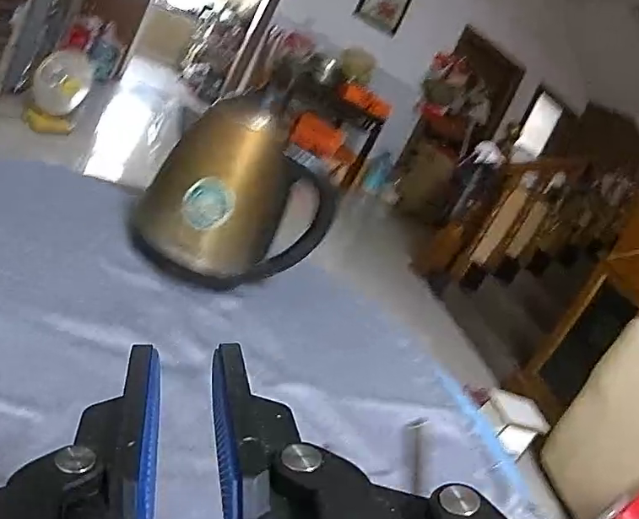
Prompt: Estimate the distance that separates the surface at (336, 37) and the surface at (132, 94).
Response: 1.97 metres

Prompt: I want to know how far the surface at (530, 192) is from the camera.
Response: 3.24 metres

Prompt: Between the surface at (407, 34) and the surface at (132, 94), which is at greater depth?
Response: The surface at (407, 34)

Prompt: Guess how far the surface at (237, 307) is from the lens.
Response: 0.58 metres

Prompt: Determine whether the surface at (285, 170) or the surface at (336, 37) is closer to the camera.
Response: The surface at (285, 170)

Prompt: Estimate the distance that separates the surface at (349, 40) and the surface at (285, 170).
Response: 4.39 metres

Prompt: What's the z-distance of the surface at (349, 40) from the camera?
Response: 4.52 metres

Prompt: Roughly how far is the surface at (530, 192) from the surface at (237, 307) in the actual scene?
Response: 3.10 metres

